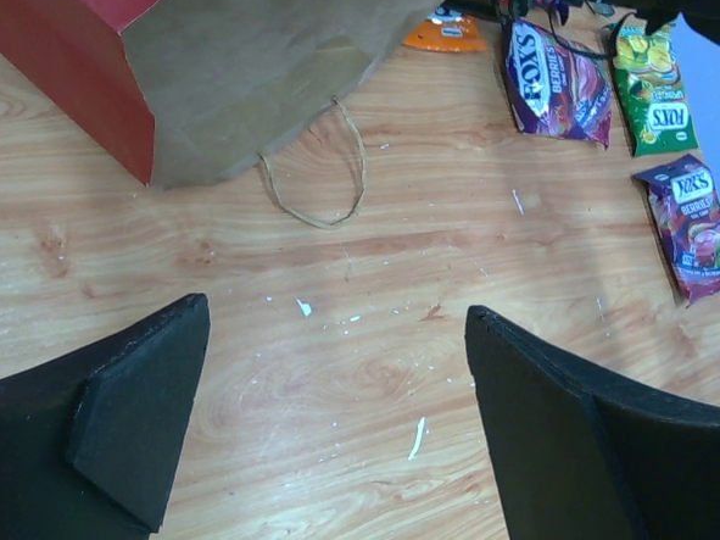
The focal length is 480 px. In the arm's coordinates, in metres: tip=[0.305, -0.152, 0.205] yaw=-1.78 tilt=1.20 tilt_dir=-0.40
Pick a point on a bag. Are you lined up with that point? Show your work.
Bag: pixel (193, 63)
Going straight down, the gripper lands at: (214, 349)
Error right in the picture ≈ -0.047 m
Error up in the picture ≈ 0.108 m
Picture right, in the arm's axes = (cos(yaw), sin(yaw)) = (cos(-1.78), sin(-1.78)) = (-0.208, -0.978)
Picture up, in the arm's axes = (-sin(yaw), cos(yaw)) = (0.978, -0.208)
Move = error right × picture right + error up × picture up = -0.047 × (-0.208, -0.978) + 0.108 × (0.978, -0.208) = (0.115, 0.024) m
Goal = tip + move = (0.305, -0.152) + (0.115, 0.024) = (0.420, -0.128) m
Distance to move = √(0.115² + 0.024²) = 0.117 m
Lined up (within 0.02 m)? 0.117 ≥ 0.02, so no
